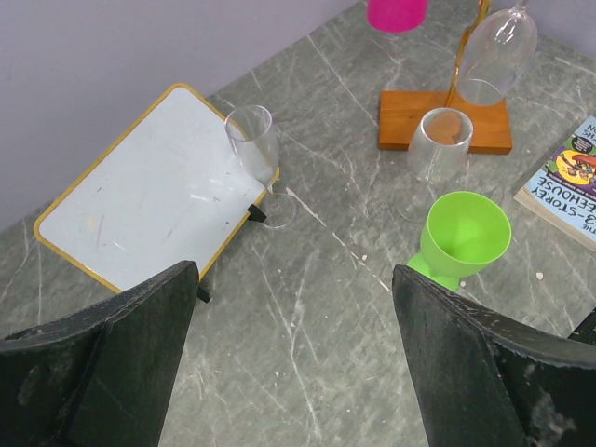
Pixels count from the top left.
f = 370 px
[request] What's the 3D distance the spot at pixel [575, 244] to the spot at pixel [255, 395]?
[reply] 49.7 cm
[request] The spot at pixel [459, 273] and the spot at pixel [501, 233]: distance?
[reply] 6.0 cm
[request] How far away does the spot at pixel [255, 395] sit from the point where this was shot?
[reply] 47.5 cm
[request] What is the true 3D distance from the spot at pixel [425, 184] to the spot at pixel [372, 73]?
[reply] 26.9 cm
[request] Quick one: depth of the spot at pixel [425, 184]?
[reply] 58.7 cm
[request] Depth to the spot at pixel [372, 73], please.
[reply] 70.9 cm
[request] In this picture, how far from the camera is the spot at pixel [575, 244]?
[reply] 52.0 cm
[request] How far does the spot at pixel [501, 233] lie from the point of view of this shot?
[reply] 38.2 cm
